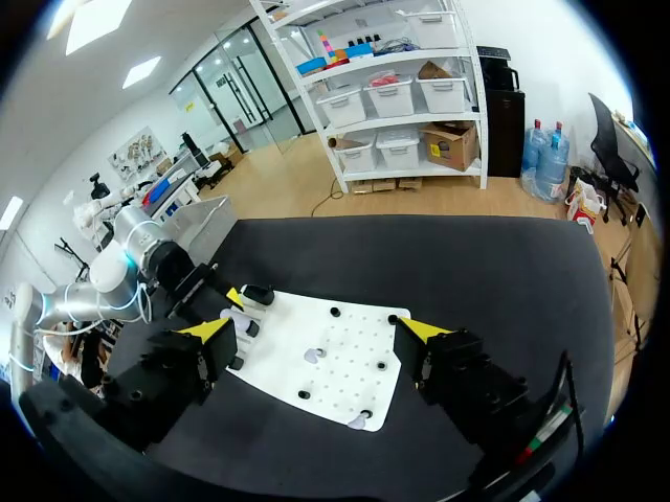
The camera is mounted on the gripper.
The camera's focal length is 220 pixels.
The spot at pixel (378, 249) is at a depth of 0.4 m.
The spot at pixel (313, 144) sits 3.0 m from the camera.
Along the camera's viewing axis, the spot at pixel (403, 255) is 0.3 m out.
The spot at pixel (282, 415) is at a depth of 0.2 m.
